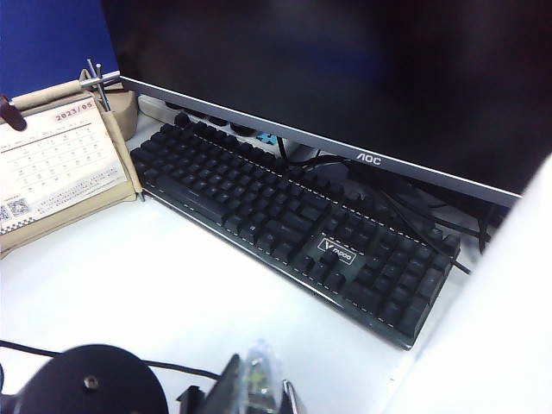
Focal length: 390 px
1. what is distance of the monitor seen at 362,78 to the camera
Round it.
roughly 35cm
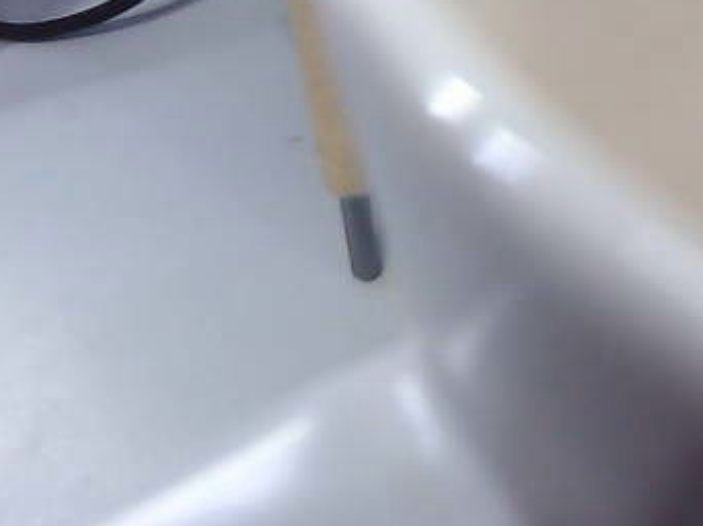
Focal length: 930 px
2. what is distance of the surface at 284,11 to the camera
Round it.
roughly 23cm
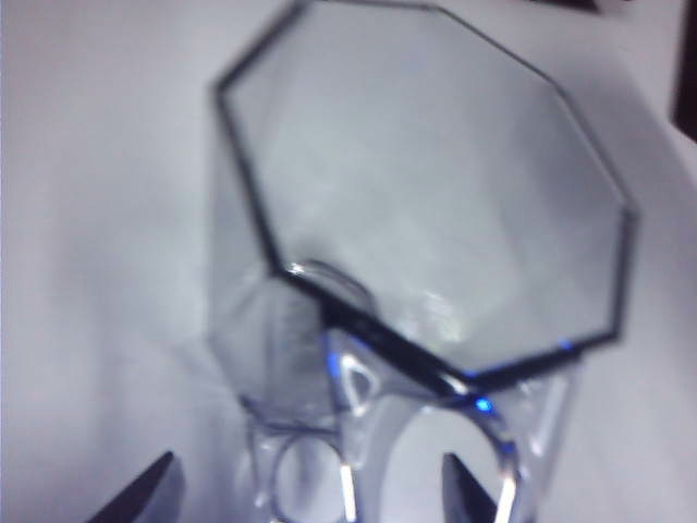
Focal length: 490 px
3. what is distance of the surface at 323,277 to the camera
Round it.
roughly 19cm
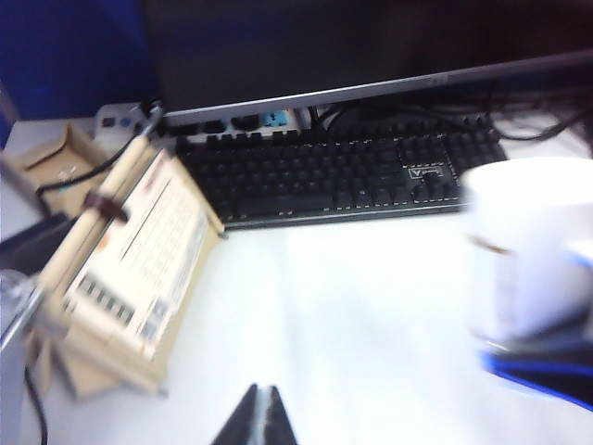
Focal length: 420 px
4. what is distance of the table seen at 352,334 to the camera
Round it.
roughly 44cm
